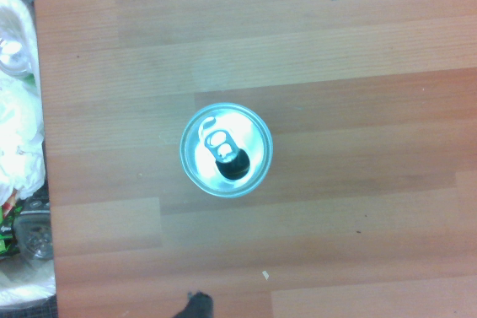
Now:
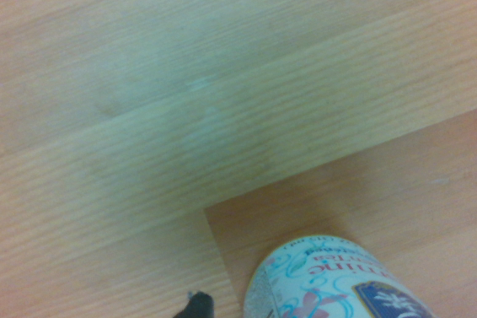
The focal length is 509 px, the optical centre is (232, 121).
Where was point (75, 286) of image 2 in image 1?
[132, 110]
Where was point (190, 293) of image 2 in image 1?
[179, 126]
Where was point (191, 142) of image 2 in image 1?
[196, 63]
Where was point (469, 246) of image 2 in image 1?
[303, 139]
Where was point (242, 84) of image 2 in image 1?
[224, 45]
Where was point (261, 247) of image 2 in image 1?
hidden
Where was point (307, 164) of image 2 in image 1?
[242, 86]
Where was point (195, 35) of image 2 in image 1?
[210, 19]
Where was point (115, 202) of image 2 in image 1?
[158, 80]
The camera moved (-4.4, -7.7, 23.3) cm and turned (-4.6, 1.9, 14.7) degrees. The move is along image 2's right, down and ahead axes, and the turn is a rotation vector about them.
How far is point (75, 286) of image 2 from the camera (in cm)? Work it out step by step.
Match in image 1: (132, 110)
Lens distortion: small
Without the rotation = (132, 110) rotated by (4.6, -1.9, -14.7) degrees = (109, 97)
Parallax in y = 97 - 286 = -189 px
Pixels from centre = 97 - 121 = -24 px
Depth = (focal length * move down - pixels from centre * move ahead) / parallax = (509 * (-7.7) - (-24) * 23.3) / (-189) = (-3919.3 - (-559.2)) / (-189) = -3360.1 / (-189) = 17.8 cm
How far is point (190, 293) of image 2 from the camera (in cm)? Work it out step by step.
Match in image 1: (179, 126)
Lens distortion: small
Without the rotation = (179, 126) rotated by (4.6, -1.9, -14.7) degrees = (160, 101)
Parallax in y = 101 - 293 = -192 px
Pixels from centre = 101 - 121 = -20 px
Depth = (focal length * move down - pixels from centre * move ahead) / parallax = (509 * (-7.7) - (-20) * 23.3) / (-192) = (-3919.3 - (-466)) / (-192) = -3453.3 / (-192) = 18.0 cm
